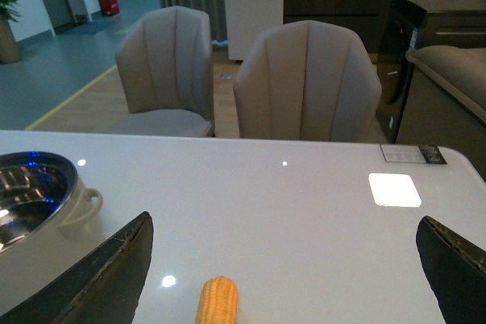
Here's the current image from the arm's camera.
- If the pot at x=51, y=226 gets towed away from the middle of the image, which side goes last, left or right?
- right
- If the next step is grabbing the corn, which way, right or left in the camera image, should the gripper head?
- left
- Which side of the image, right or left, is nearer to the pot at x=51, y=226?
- left
